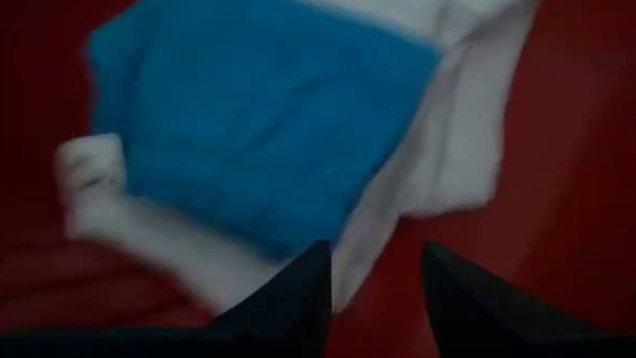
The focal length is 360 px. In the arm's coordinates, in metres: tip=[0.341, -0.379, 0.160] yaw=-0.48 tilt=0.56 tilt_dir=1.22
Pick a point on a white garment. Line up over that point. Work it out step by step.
White garment: pixel (436, 177)
Where the gripper would land: (369, 260)
Gap right in the image ≈ 0.045 m
Gap up in the image ≈ 0.054 m
Image right, in the arm's axes = (cos(yaw), sin(yaw)) = (cos(-0.48), sin(-0.48)) = (0.887, -0.462)
Image up, in the arm's axes = (-sin(yaw), cos(yaw)) = (0.462, 0.887)
Move = gap right · image right + gap up · image up = 0.045 · (0.887, -0.462) + 0.054 · (0.462, 0.887) = (0.065, 0.027) m
Goal = tip + move = (0.341, -0.379) + (0.065, 0.027) = (0.406, -0.352) m
Length of the move = √(0.065² + 0.027²) = 0.070 m
Lined up already (within 0.02 m)? 0.070 ≥ 0.02, so no
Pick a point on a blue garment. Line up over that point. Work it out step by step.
Blue garment: pixel (257, 101)
Where the gripper would land: (369, 260)
Gap right in the image ≈ -0.065 m
Gap up in the image ≈ 0.092 m
Image right, in the arm's axes = (cos(yaw), sin(yaw)) = (cos(-0.48), sin(-0.48)) = (0.887, -0.462)
Image up, in the arm's axes = (-sin(yaw), cos(yaw)) = (0.462, 0.887)
Move = gap right · image right + gap up · image up = -0.065 · (0.887, -0.462) + 0.092 · (0.462, 0.887) = (-0.015, 0.112) m
Goal = tip + move = (0.341, -0.379) + (-0.015, 0.112) = (0.326, -0.267) m
Length of the move = √((-0.015)² + 0.112²) = 0.113 m
Lined up already (within 0.02 m)? 0.113 ≥ 0.02, so no
